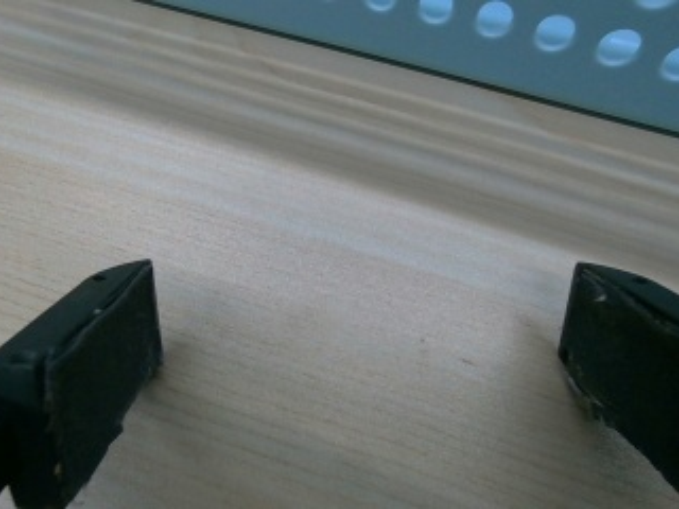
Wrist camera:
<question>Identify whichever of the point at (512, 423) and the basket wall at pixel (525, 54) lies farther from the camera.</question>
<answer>The basket wall at pixel (525, 54)</answer>
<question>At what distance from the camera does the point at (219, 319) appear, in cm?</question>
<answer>About 10.2 cm</answer>
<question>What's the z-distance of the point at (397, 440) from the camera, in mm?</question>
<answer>About 92 mm</answer>
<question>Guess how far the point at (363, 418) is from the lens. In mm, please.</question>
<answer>About 94 mm</answer>
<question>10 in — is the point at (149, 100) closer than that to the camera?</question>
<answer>Yes</answer>
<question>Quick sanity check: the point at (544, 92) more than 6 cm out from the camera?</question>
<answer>Yes</answer>
